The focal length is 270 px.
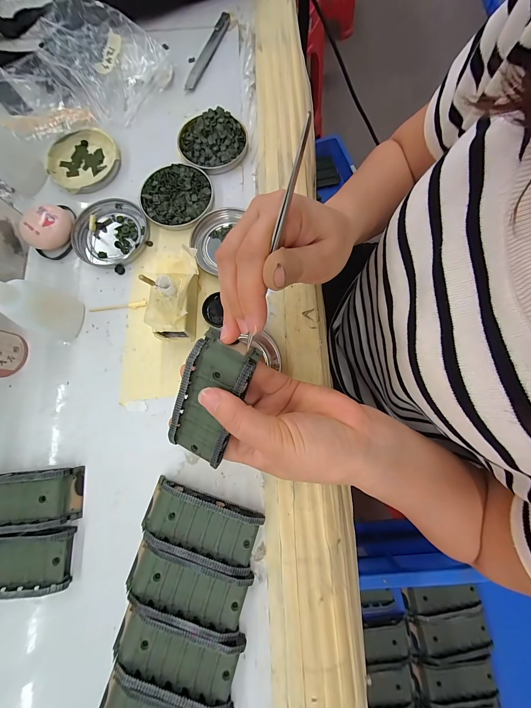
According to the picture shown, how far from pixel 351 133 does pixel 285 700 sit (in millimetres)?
2225

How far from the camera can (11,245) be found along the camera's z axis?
0.279 m

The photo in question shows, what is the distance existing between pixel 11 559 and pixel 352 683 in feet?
0.948

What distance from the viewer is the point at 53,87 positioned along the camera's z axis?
30.1 cm

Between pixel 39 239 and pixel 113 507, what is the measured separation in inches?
10.75

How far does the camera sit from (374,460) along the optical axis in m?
0.172

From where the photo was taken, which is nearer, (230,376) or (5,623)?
(230,376)

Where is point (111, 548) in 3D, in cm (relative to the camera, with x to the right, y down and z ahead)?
(-13.3, 16.7, 24.2)

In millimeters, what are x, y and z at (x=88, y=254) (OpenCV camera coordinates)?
(-193, -112, 293)

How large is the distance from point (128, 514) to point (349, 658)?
0.694 ft

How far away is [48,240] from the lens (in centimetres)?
27.6

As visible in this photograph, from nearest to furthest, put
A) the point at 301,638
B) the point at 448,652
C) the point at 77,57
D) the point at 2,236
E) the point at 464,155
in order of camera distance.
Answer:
the point at 464,155, the point at 301,638, the point at 2,236, the point at 77,57, the point at 448,652

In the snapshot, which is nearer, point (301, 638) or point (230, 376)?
point (230, 376)

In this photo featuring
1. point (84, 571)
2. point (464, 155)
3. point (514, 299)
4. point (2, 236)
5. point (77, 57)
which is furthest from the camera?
point (77, 57)

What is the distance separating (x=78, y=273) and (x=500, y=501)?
1.497 ft

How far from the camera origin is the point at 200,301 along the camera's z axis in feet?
0.903

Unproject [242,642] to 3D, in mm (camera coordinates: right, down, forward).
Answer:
(-18, 222, 217)

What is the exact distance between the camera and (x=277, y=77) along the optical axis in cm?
31.6

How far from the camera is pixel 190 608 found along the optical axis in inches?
8.65

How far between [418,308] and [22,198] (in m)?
0.436

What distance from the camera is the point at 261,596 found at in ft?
0.747

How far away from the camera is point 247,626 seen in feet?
0.745

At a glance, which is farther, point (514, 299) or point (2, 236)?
point (2, 236)
